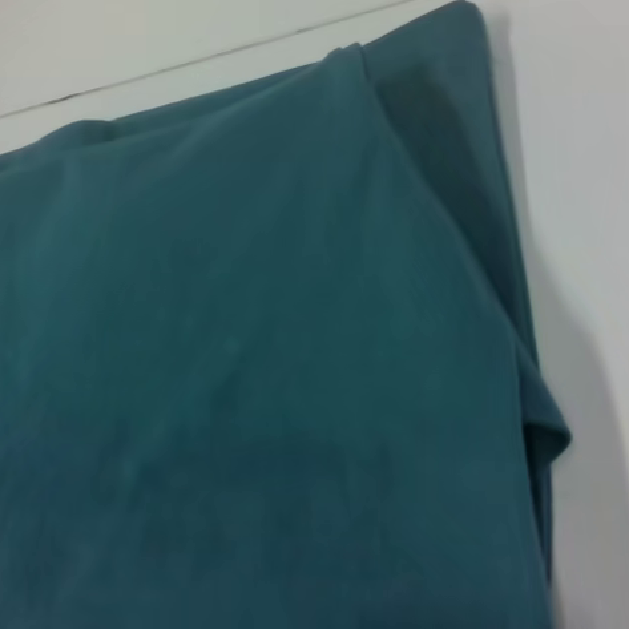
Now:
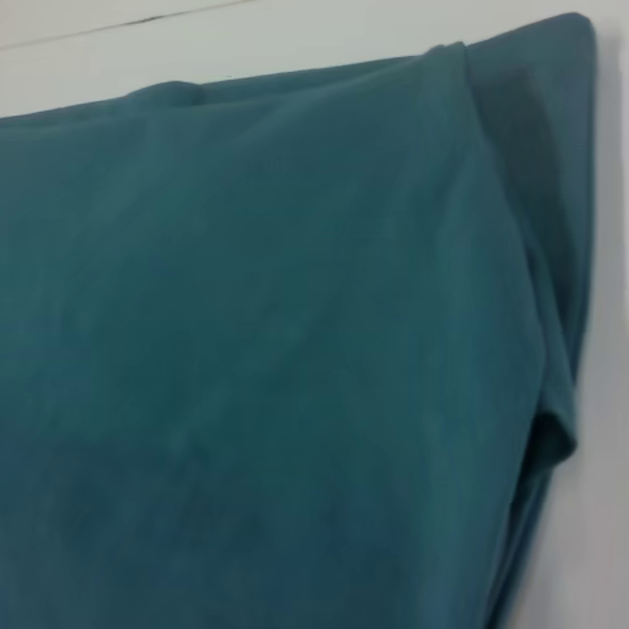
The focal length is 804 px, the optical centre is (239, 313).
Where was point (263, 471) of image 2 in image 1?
[219, 608]
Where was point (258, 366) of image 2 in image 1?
[202, 484]
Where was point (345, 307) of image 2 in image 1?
[287, 408]
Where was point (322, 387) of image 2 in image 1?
[272, 503]
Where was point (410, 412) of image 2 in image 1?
[368, 526]
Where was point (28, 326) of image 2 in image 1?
out of view
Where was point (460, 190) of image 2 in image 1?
[393, 268]
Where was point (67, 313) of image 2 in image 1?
out of view
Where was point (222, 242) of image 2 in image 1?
[151, 345]
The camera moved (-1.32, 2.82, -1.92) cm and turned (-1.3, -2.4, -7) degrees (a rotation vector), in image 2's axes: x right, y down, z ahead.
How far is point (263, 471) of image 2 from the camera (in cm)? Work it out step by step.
Same point in image 1: (219, 608)
Lens distortion: small
With the camera's turn undone = (219, 608) rotated by (1.3, 2.4, 7) degrees = (218, 585)
Parallax in y = 585 - 471 = 114 px
Pixels from centre = 585 - 313 = 272 px
Depth = (focal length · move down - pixels from centre · move ahead) / parallax = (804 · 2.82 - 272 · (-1.92)) / 114 = (2267.28 - (-522.24)) / 114 = 2789.52 / 114 = 24.5 cm
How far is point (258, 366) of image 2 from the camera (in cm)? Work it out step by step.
Same point in image 1: (202, 484)
Lens distortion: small
With the camera's turn undone = (202, 484) rotated by (1.3, 2.4, 7) degrees = (216, 461)
Parallax in y = 461 - 366 = 95 px
Pixels from centre = 461 - 313 = 148 px
Depth = (focal length · move down - pixels from centre · move ahead) / parallax = (804 · 2.82 - 148 · (-1.92)) / 95 = (2267.28 - (-284.16)) / 95 = 2551.44 / 95 = 26.9 cm
